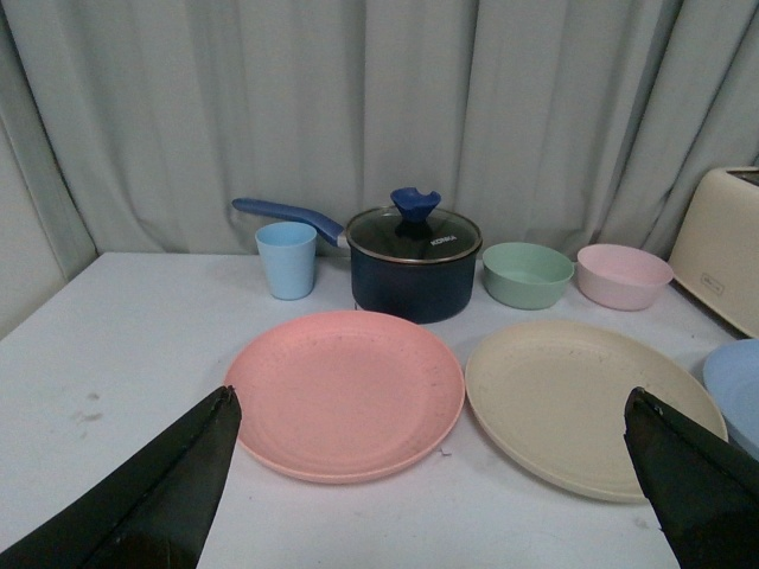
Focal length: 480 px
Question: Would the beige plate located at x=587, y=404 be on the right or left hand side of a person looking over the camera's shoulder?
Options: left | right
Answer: right

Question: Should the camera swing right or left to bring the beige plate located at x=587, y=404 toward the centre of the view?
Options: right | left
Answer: right

